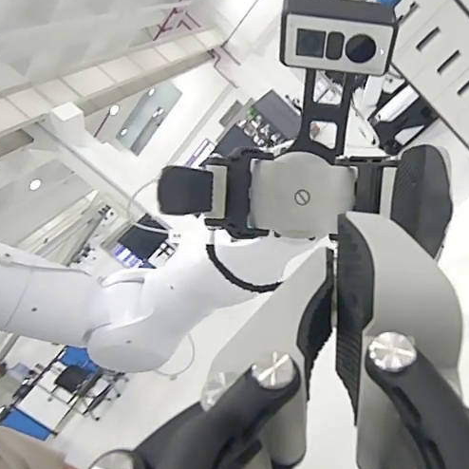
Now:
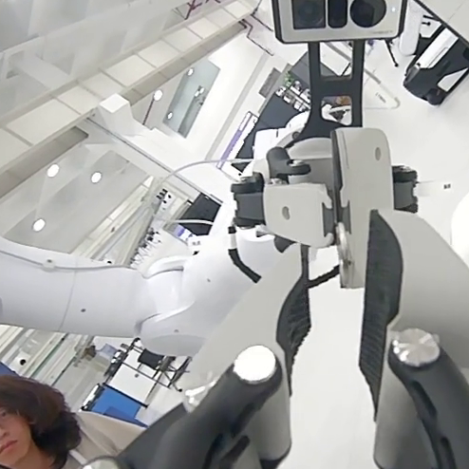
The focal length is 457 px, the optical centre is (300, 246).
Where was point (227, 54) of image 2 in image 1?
[191, 80]
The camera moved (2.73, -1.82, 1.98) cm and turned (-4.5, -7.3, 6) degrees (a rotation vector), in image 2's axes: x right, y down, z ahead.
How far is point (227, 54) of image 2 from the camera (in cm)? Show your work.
In image 1: (191, 80)
Lens distortion: small
Without the rotation = (191, 80) rotated by (4.5, 7.3, -6) degrees = (230, 52)
Parallax in x = 230 - 227 = 3 px, too small to triangulate
Depth ≈ 551.0 cm
